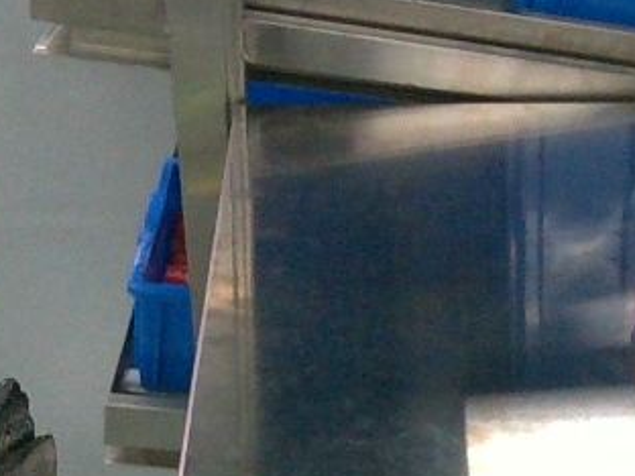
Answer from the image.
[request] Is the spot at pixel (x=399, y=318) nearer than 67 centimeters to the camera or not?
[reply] Yep.
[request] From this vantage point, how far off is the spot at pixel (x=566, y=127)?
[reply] Roughly 70.8 centimeters.
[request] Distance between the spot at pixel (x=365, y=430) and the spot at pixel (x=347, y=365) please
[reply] Roughly 5.0 centimeters.
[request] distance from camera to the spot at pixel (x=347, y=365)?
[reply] Roughly 43.3 centimeters.
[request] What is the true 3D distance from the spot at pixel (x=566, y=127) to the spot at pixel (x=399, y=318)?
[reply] Roughly 32.5 centimeters.
